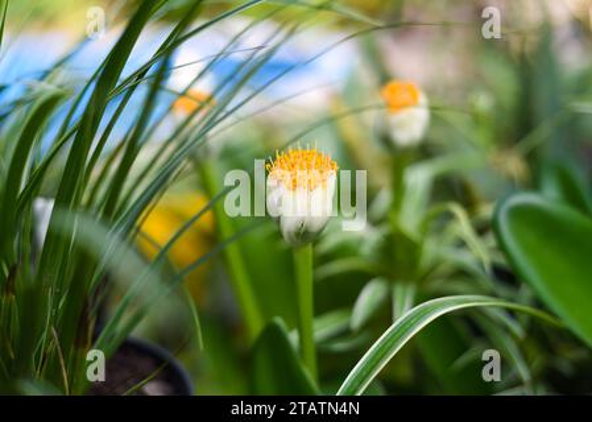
The plant stalk seen at (305, 306) width? No need to be exact. Reply in plain English.
Answer:
The plant stalk seen at (305, 306) has a width of 1 centimetre.
The white flower seen at (301, 193) width? No need to be exact. Reply in plain English.
Answer:
The white flower seen at (301, 193) has a width of 5 centimetres.
Verify: width of the green leaf seen at (412, 330) > 3.5 centimetres? (Y/N)
Answer:
N.
I need the length of the white flower seen at (301, 193). No need to be exact. Reply in plain English.
Answer:
The real-world length of the white flower seen at (301, 193) comes to approximately 7 centimetres.
camera to the white flower seen at (301, 193) distance pls
No need to be exact. Reply in plain English.
Answer:
From the look of it, the white flower seen at (301, 193) is 86 centimetres from the camera.
Would the green flower stem seen at (234, 257) go between two walls 3 centimetres apart? (Y/N)
Answer:
Y.
Kindly provide the distance between the plant stalk seen at (305, 306) and the green leaf seen at (412, 330). No need to be exact. Reply in plain English.
Answer:
The Euclidean distance from the plant stalk seen at (305, 306) to the green leaf seen at (412, 330) measures 12 centimetres.
